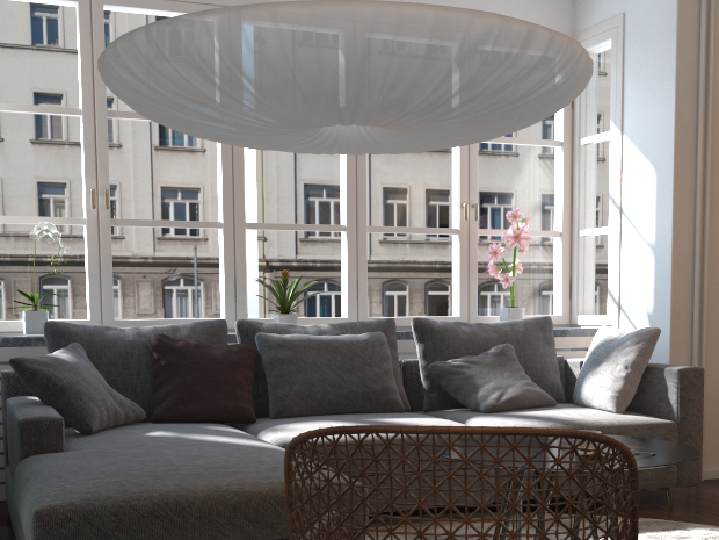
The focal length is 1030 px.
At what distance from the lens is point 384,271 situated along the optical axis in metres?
55.4

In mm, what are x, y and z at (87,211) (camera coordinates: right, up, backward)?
(-1346, 278, -5224)

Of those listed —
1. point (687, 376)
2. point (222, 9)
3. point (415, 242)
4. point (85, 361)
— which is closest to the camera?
point (222, 9)

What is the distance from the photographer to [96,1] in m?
5.29

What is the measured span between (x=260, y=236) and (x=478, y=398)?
51.9m

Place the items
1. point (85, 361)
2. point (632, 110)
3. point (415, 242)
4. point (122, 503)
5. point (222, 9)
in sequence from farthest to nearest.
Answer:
point (415, 242) > point (632, 110) > point (85, 361) > point (122, 503) > point (222, 9)

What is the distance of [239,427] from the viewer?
15.1 feet

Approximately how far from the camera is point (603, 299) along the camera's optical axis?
50.5 m

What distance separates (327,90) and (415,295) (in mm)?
52466

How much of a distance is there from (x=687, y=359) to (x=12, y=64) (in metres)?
59.0

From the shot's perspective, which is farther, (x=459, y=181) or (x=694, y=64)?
(x=459, y=181)

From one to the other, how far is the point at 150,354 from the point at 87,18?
5.77ft

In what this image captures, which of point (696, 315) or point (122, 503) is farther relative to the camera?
point (696, 315)

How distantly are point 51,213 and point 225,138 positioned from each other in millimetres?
58343

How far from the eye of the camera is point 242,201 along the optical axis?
18.1 ft

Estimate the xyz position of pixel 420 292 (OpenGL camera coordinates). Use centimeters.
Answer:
(325, -120, -5505)

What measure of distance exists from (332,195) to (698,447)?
51.7 meters

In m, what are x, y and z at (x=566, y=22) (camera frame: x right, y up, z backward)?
(1.22, 1.44, -6.27)

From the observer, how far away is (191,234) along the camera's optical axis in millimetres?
58848

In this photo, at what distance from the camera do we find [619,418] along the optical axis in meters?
4.62

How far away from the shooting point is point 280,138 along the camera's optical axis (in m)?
3.27

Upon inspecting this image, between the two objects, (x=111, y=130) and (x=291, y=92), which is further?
(x=111, y=130)

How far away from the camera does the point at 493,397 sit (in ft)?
15.8
